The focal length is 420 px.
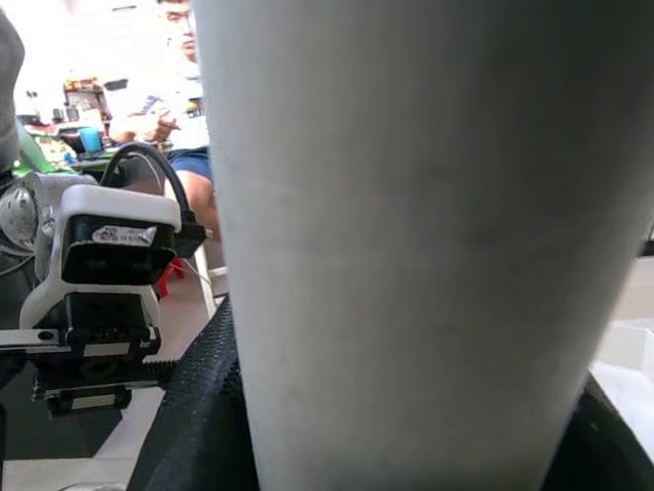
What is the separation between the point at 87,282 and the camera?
0.574 ft

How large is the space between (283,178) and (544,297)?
0.032m

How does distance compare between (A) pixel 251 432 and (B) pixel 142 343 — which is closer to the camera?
(A) pixel 251 432

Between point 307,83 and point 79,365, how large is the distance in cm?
18.8

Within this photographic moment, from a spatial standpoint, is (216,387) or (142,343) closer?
(216,387)

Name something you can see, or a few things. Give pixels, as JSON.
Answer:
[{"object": "person", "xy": [174, 103]}]

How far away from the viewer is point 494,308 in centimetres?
4.5

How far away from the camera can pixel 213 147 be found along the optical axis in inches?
2.00

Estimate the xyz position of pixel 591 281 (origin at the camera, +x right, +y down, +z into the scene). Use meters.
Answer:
(0.030, 0.005, 0.047)

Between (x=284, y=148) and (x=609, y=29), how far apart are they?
31 millimetres

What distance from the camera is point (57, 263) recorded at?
0.558ft

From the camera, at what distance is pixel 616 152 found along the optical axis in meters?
0.041

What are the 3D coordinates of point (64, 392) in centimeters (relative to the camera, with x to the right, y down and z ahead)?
(-11.7, 6.8, 18.4)

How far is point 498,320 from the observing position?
46mm

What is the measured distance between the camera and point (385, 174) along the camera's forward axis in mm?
41

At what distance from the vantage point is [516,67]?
0.120 ft

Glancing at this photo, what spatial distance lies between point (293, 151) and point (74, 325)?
0.548 ft

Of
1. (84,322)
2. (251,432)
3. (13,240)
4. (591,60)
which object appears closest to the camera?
(591,60)
